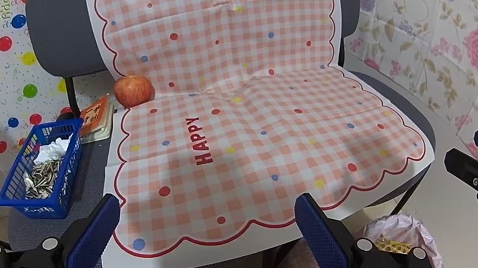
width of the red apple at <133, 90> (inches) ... 3.1
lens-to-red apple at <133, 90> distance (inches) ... 16.8
